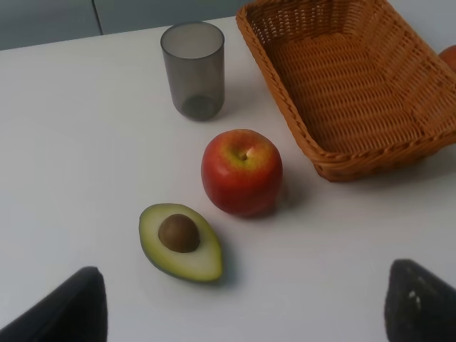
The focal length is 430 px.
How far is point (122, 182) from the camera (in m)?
0.452
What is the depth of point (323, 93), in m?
0.519
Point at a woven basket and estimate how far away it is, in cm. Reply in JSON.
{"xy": [365, 94], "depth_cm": 51.8}
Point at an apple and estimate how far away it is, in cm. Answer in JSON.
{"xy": [241, 165], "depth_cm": 37.9}
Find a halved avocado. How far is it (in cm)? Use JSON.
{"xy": [194, 256], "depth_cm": 36.1}
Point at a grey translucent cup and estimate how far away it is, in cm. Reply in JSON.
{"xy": [192, 45], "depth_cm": 46.9}
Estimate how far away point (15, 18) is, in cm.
62.9
